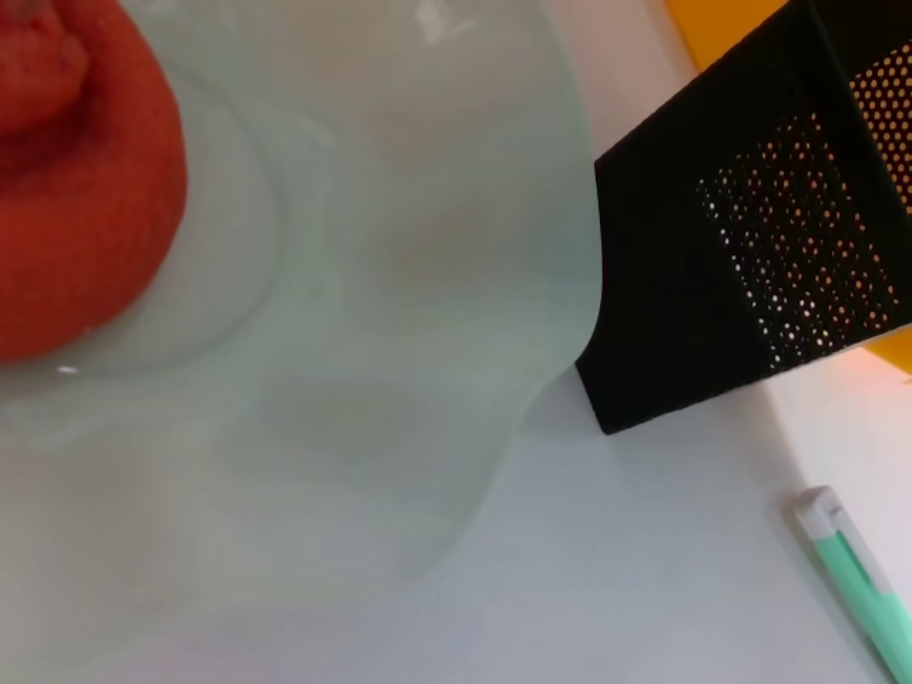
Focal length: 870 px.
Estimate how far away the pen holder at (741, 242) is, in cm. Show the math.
Real size ≈ 7.9 cm
Opposite edges: (743, 37), (743, 385)
Size in pixels = 385 - 37 = 348 px
Depth = focal length · real size / size in pixels = 870 · 7.9 / 348 = 19.8 cm
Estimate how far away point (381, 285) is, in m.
0.232
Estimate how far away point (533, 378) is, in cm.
20.5
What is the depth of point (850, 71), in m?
0.236
